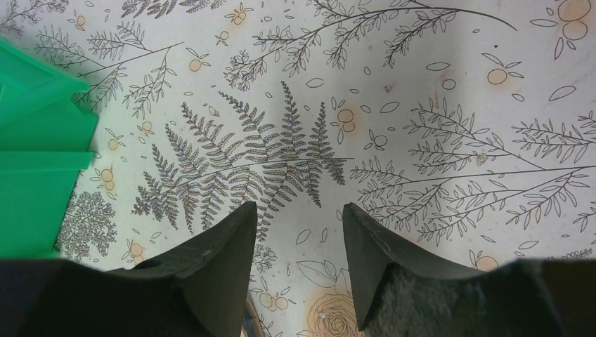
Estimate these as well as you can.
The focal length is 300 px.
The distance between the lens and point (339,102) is 0.18 meters.
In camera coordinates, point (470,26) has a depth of 0.15 meters.
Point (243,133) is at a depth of 0.19 meters.
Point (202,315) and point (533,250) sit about 0.16 meters from each other.
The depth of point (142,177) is 0.22 meters.
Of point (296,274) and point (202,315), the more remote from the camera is point (296,274).
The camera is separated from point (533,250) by 0.15 meters.
